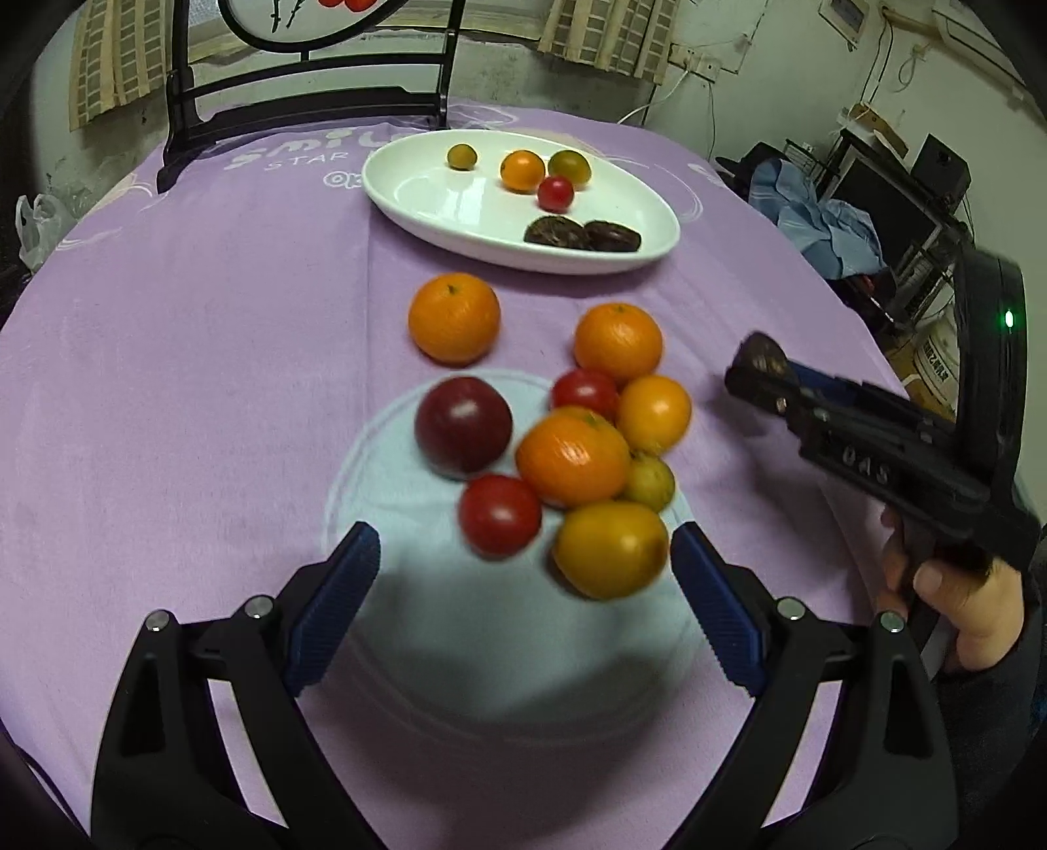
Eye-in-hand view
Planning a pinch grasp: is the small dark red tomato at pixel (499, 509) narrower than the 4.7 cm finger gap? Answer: yes
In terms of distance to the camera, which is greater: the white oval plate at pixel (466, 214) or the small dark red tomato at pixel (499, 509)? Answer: the white oval plate
